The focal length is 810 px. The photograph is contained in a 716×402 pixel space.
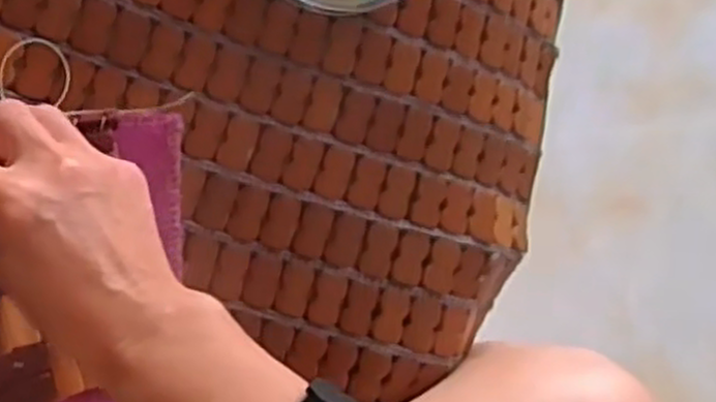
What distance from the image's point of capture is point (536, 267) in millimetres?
951

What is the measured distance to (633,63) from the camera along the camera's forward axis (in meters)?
0.994

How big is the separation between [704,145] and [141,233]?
809mm

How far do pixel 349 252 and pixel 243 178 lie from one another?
7.1 cm

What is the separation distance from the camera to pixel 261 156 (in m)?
0.429

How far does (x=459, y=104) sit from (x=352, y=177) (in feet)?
0.246

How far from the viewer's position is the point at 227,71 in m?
0.419

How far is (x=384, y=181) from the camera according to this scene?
0.455m

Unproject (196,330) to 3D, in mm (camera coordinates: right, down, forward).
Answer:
(-64, 50, 315)

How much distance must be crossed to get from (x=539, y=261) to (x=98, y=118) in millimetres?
658

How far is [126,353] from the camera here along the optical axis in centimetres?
30.3

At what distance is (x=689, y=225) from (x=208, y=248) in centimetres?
69.5

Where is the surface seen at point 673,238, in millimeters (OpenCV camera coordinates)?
(318, 35, 969)

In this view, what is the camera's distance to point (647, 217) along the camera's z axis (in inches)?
38.07

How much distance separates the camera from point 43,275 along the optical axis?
29.7cm

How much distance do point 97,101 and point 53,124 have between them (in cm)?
6.2

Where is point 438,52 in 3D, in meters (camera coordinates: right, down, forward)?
(0.040, -0.082, 0.463)

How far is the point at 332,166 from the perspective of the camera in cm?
44.4
